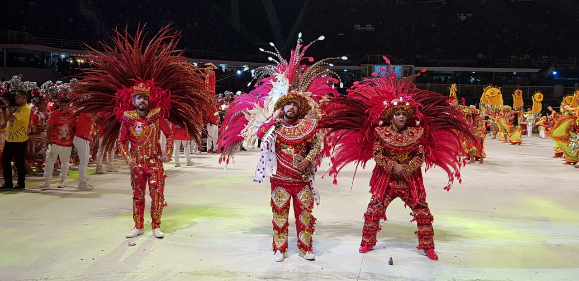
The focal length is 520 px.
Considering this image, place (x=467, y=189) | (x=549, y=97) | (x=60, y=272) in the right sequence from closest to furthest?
(x=60, y=272), (x=467, y=189), (x=549, y=97)

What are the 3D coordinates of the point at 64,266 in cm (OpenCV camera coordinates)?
(-194, 109, 447)

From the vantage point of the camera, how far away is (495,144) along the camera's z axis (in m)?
18.7

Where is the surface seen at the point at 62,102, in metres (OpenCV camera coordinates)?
(-3.46, -0.58, 7.89)

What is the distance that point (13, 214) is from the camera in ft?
20.9

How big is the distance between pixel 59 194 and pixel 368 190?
4.83 meters

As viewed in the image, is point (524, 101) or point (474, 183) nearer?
point (474, 183)

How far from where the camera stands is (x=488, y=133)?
87.1ft

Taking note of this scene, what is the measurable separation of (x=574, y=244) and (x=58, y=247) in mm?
5207

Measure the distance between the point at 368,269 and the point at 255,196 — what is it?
3675 mm

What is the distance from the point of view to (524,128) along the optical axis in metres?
25.6

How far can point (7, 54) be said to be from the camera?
22.3m

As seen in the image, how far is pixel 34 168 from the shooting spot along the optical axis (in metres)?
10.5

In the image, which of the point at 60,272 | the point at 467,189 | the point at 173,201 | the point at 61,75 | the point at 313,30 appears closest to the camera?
the point at 60,272

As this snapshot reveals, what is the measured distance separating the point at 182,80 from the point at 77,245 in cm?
203

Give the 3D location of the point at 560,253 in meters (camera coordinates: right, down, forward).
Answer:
(2.62, 1.10, 5.01)

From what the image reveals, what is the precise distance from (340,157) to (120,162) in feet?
25.4

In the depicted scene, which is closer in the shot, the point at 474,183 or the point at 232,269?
the point at 232,269

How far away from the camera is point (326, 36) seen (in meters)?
34.1

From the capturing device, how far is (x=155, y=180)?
5398 millimetres

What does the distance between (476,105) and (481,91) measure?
271cm

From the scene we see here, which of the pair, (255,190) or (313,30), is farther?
(313,30)

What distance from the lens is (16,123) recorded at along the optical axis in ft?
26.0
